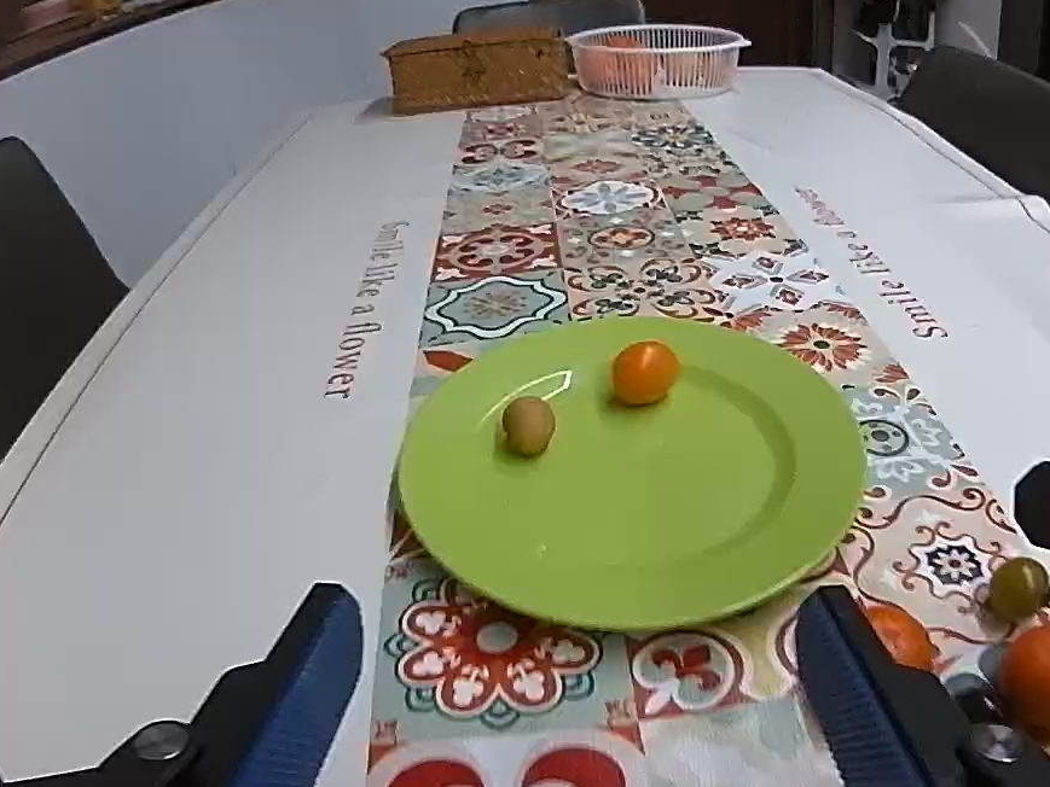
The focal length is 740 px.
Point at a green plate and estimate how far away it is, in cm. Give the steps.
Position in the image: (661, 537)
Edges: (395, 474), (866, 474)
Size in pixels = 866 - 395 = 471 px
Actual size: about 21.4 cm
Depth = focal length * actual size / size in pixels = 740 * 21.4 / 471 = 33.6 cm
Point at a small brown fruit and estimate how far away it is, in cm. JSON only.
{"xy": [528, 425], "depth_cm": 35.6}
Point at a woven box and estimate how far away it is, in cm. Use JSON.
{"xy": [476, 69], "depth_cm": 96.3}
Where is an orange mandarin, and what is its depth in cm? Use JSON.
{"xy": [645, 373], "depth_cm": 38.3}
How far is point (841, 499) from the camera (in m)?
0.304
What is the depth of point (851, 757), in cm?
9.2
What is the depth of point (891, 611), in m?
0.240
